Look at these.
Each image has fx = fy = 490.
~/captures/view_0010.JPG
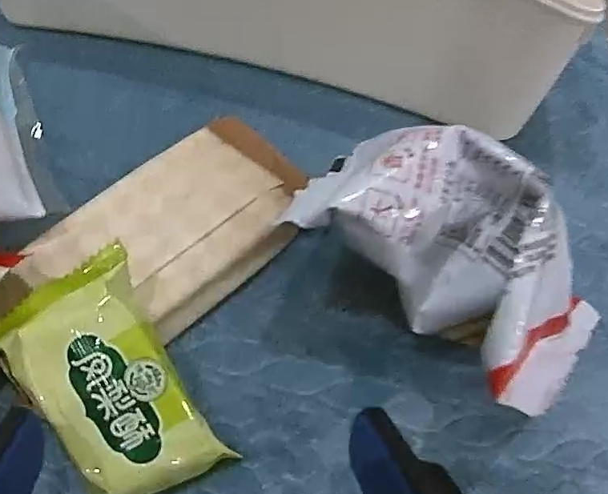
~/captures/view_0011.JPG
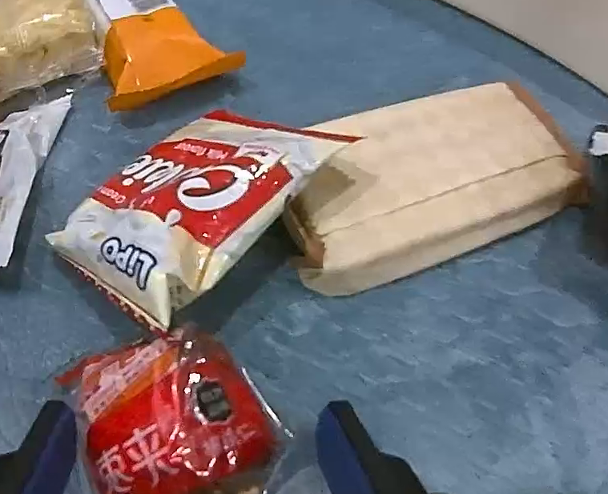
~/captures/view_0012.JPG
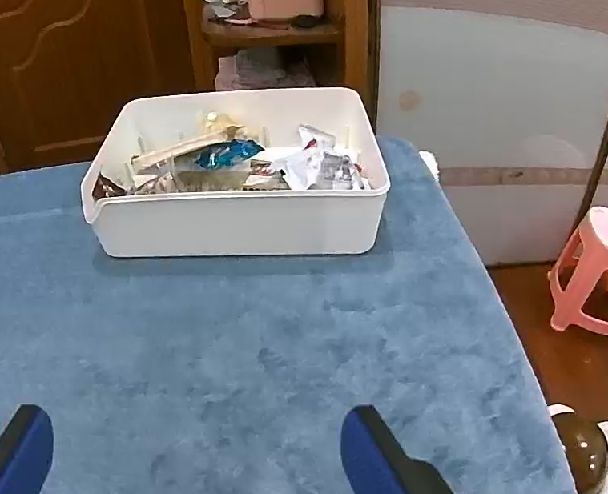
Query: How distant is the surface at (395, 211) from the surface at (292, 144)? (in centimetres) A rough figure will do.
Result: I get 19 centimetres.
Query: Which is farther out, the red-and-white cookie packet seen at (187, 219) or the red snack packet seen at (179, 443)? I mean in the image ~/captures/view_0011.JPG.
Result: That's the red-and-white cookie packet.
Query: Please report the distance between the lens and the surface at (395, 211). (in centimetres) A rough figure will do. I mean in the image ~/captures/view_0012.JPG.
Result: 57 centimetres, roughly.
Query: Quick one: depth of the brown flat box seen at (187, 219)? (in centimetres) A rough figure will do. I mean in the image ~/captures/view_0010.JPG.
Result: That's 16 centimetres.
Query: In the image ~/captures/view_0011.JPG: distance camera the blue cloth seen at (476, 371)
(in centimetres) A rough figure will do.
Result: The blue cloth seen at (476, 371) sits about 14 centimetres away.
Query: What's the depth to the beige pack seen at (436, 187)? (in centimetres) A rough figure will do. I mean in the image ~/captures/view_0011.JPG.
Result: Close to 15 centimetres.
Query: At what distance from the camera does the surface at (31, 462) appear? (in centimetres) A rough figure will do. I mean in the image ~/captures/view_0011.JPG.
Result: It's roughly 7 centimetres from the lens.
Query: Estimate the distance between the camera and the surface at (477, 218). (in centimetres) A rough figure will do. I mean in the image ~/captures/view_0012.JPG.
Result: Roughly 136 centimetres.
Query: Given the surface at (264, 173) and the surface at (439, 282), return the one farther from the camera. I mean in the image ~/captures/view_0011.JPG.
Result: The surface at (439, 282) is further away.
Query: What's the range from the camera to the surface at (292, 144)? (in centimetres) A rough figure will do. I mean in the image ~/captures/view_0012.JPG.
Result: Around 68 centimetres.
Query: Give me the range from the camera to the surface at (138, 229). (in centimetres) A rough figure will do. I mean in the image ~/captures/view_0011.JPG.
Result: That's 11 centimetres.
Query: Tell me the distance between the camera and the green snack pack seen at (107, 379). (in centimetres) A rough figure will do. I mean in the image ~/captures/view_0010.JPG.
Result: Its depth is about 12 centimetres.
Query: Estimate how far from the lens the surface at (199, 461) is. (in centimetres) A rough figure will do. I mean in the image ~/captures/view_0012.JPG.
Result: The depth is 34 centimetres.
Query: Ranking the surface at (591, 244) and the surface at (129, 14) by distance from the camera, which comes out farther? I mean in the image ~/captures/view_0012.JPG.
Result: The surface at (129, 14) is further away.
